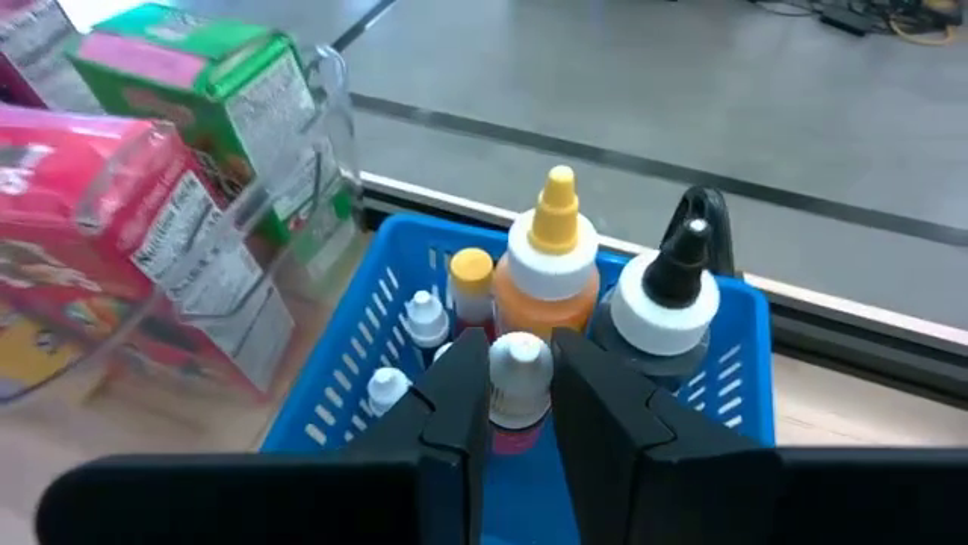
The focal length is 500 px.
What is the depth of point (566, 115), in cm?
168.2
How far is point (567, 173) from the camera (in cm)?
12.8
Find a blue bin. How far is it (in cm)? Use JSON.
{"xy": [324, 415], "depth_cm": 17.9}
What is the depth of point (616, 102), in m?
1.725
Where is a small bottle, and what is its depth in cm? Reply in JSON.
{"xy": [657, 311], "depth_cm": 13.4}
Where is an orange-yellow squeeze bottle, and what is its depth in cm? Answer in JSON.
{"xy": [546, 273], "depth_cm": 14.0}
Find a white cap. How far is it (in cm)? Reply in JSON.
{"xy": [387, 385], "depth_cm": 18.1}
